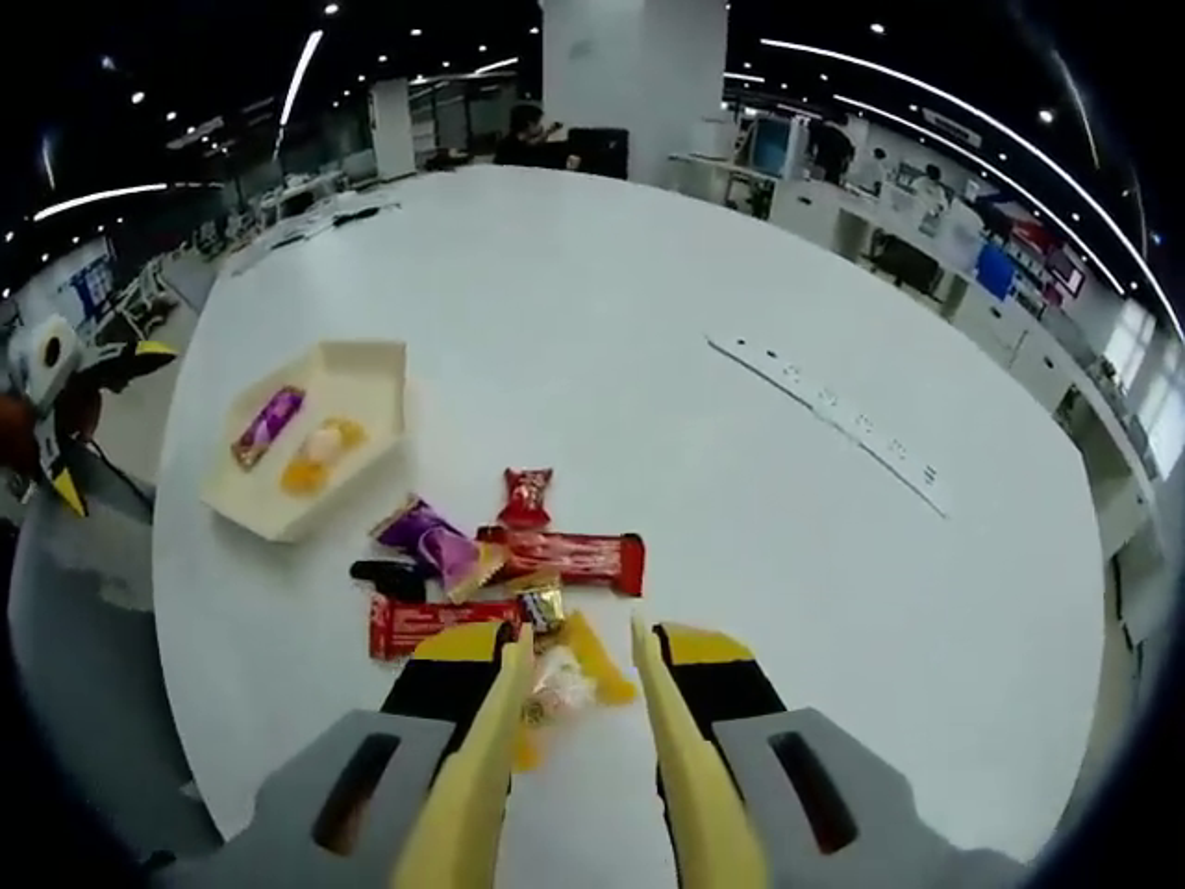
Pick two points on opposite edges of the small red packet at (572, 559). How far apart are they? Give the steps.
Real span ≈ 7.4 cm
Opposite edges: (506, 553), (642, 566)
Span in pixels = √((642 - 506)² + (566 - 553)²) = 137 px
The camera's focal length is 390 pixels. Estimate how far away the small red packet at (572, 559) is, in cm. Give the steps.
Distance from the camera = focal length × real span / span in pixels = 390 × 7.4 / 137 = 21.1 cm
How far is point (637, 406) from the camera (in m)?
0.30
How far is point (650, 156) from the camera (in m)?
2.10
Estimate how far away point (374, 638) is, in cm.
16.7
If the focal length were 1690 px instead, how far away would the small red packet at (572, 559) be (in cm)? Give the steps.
Distance from the camera = focal length × real span / span in pixels = 1690 × 7.4 / 137 = 91.3 cm
